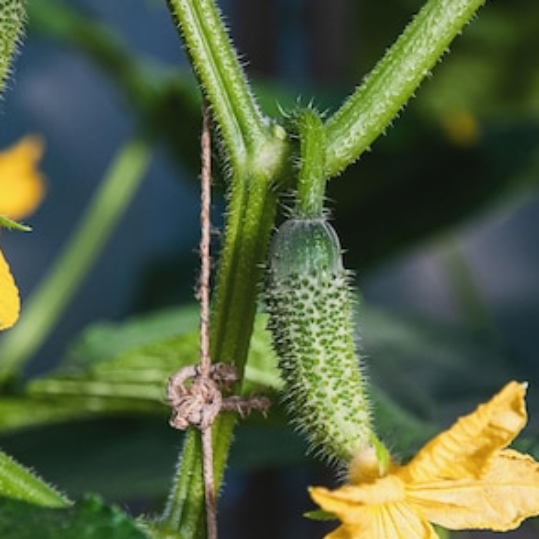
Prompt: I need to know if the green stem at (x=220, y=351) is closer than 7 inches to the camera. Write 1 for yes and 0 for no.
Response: 0

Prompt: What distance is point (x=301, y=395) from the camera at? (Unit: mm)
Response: Its depth is about 320 millimeters.

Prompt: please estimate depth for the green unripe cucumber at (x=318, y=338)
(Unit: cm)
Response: 31.8 centimeters, roughly.

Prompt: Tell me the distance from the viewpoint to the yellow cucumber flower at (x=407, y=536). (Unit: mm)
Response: Somewhere near 317 millimeters.

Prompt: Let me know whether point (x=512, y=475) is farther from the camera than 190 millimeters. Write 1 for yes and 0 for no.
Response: 1

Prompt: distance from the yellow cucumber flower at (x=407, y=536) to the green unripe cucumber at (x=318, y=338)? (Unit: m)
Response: Best guess: 0.033 meters.

